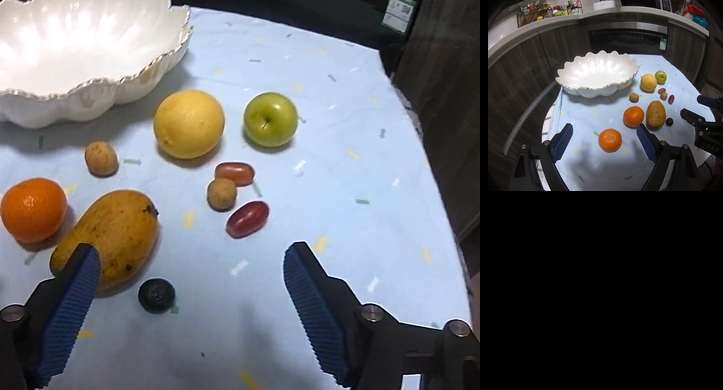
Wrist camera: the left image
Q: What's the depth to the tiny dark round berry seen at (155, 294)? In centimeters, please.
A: 17.8
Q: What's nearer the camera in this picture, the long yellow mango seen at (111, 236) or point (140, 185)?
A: long yellow mango seen at (111, 236)
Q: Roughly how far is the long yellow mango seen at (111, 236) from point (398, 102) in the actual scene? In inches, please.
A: 14.1
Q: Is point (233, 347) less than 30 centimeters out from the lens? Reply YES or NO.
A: YES.
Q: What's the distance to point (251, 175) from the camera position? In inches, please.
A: 9.9
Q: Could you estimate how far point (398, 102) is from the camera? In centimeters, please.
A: 36.4
